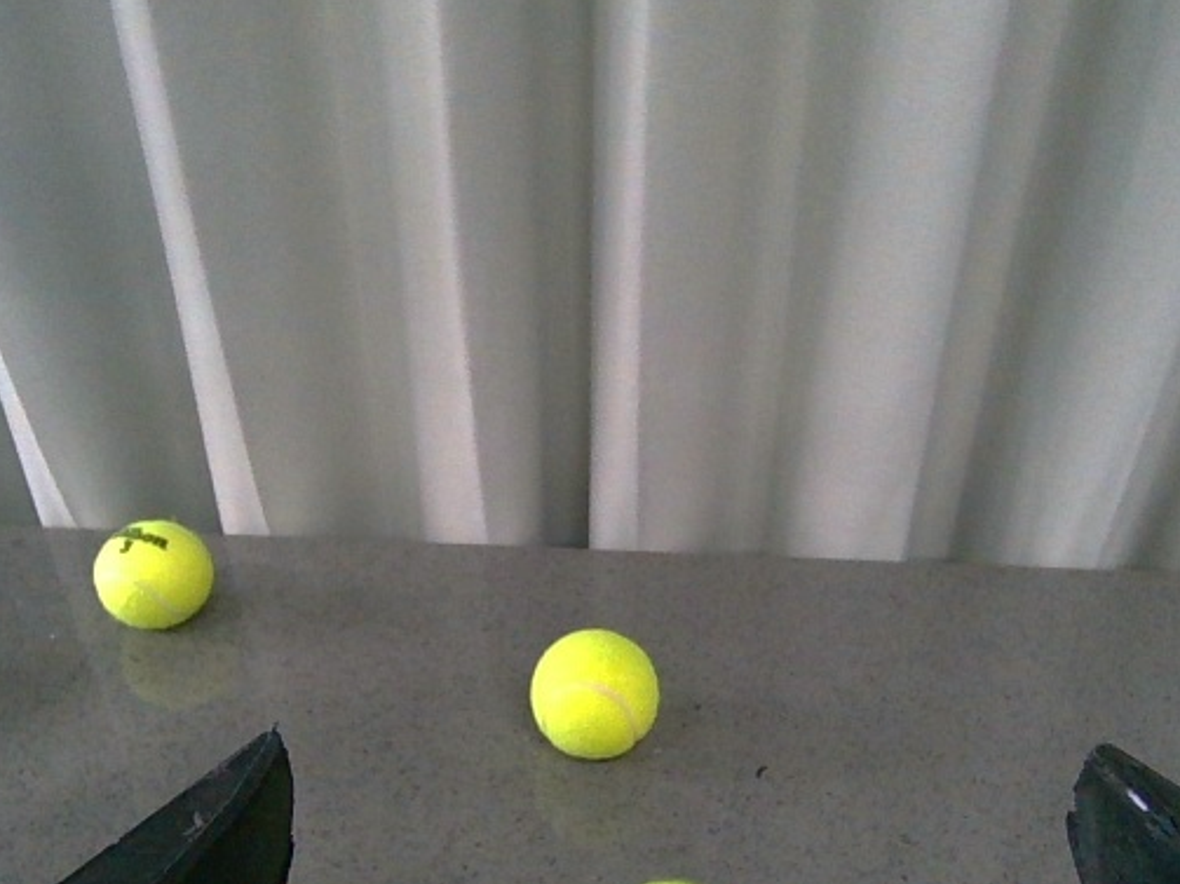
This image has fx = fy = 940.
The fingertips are 27.5 centimetres off the tabletop.
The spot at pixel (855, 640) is 0.0 centimetres above the tabletop.
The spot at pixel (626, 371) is 14.4 centimetres above the tabletop.
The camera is 34.3 centimetres above the tabletop.
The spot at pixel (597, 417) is 10.3 centimetres above the tabletop.
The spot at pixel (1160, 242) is 23.8 centimetres above the tabletop.
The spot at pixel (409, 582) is 0.0 centimetres above the tabletop.
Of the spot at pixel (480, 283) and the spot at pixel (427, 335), the spot at pixel (427, 335) is lower.
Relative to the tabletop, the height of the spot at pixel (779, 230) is 23.4 centimetres.
